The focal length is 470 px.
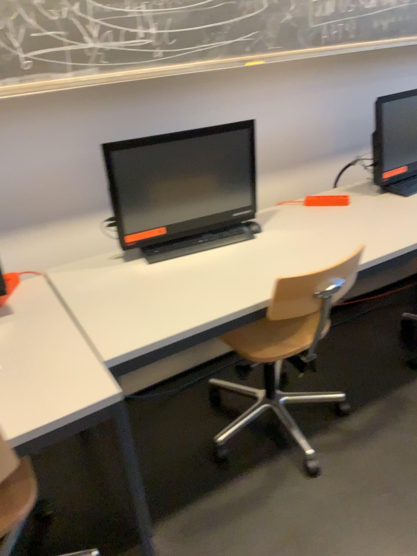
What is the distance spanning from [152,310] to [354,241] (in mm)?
820

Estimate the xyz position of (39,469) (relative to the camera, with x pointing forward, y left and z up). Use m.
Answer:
(1.77, 0.64, -0.75)

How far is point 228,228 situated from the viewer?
190 centimetres

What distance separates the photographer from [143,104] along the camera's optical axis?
193cm

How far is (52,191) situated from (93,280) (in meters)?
0.49

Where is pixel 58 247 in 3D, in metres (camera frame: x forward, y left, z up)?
(1.95, 0.63, 0.10)

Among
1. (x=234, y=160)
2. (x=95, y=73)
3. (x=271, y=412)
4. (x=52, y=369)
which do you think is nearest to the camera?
(x=52, y=369)

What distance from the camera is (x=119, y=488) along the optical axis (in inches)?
67.4

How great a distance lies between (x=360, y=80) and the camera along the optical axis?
2451 millimetres

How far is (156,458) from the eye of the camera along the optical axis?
1815 millimetres

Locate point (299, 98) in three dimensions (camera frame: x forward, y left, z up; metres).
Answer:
(2.31, -0.46, 0.86)

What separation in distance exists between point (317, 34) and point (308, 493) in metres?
1.79

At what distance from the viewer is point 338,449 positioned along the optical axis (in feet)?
5.82

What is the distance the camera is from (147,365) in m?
2.25

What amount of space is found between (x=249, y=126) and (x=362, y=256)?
654mm

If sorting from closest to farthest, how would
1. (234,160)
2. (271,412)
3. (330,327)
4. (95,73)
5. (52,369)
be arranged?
1. (52,369)
2. (95,73)
3. (234,160)
4. (271,412)
5. (330,327)

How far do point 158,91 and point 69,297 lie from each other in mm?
969

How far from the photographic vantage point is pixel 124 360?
48.4 inches

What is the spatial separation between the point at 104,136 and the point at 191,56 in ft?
1.54

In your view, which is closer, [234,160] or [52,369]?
[52,369]

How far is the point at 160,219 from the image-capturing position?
68.9 inches

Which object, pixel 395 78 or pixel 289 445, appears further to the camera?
pixel 395 78

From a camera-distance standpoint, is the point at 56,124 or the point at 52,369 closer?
the point at 52,369
